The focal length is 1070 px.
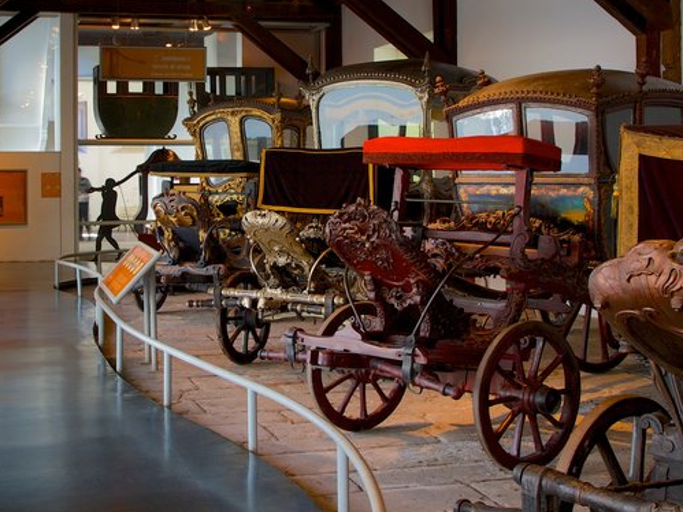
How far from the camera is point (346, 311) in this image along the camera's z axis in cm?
601

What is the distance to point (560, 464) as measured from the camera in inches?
139

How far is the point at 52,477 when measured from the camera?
466 cm

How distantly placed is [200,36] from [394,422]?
11476 millimetres

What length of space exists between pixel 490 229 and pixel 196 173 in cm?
425

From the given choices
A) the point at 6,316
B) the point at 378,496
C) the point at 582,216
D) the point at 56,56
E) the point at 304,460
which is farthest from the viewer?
the point at 56,56

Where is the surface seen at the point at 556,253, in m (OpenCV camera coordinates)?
(1.19, -0.01, 6.09)

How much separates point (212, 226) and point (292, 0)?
30.3 feet

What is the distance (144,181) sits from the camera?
529 inches

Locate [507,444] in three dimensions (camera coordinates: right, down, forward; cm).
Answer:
(88, 100, 583)

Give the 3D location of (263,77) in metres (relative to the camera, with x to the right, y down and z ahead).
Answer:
(-1.30, -2.98, 17.79)

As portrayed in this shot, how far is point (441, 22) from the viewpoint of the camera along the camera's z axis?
564 inches

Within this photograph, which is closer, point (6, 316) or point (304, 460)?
point (304, 460)

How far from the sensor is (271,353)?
633 centimetres

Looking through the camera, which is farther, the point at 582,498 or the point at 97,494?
the point at 97,494

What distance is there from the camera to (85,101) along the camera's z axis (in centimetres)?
1929

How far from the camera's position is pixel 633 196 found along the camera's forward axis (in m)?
4.49

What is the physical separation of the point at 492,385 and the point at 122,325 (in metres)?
2.54

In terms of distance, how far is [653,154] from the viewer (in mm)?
4463

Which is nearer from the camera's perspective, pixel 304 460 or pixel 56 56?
pixel 304 460

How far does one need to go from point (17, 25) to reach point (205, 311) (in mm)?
7010

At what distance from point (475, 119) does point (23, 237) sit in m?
10.8

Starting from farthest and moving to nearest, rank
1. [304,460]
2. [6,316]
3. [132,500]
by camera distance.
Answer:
[6,316] > [304,460] > [132,500]
